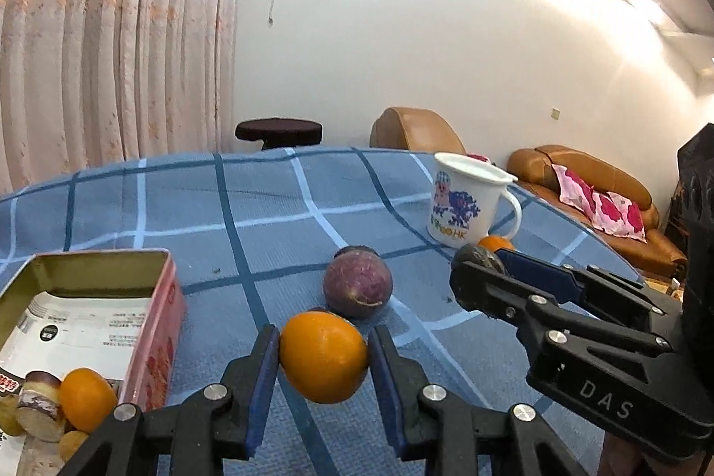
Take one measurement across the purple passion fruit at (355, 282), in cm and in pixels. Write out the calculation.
Real size ≈ 5.0 cm
Opposite edges: (326, 269), (390, 297)
Size in the image = √((390 - 326)² + (297 - 269)²) = 70 px
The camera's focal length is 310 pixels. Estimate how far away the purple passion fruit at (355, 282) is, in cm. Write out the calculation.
Depth = focal length × real size / size in the image = 310 × 5.0 / 70 = 22.1 cm
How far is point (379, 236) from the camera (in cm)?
34.3
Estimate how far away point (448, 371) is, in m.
0.185
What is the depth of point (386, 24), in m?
1.880
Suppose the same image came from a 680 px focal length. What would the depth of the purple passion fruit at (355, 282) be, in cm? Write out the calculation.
Depth = focal length × real size / size in the image = 680 × 5.0 / 70 = 48.6 cm
